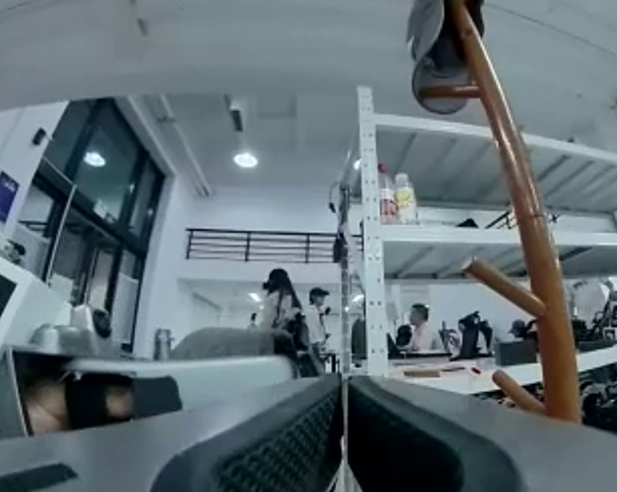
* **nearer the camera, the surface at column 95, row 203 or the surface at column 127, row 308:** surface at column 95, row 203
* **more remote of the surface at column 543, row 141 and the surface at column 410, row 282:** surface at column 410, row 282
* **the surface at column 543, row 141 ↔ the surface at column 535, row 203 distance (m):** 1.09
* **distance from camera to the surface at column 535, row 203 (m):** 0.25
